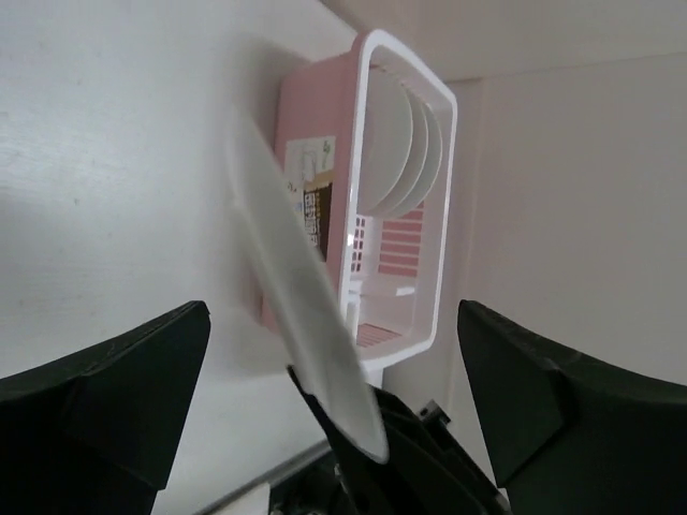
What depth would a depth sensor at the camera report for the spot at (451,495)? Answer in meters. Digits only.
0.191
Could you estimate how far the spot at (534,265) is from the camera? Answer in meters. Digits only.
0.812
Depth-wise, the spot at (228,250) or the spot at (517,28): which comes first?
spot at (228,250)
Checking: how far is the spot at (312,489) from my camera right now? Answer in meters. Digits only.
0.675
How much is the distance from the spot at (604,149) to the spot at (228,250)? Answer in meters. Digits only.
0.679
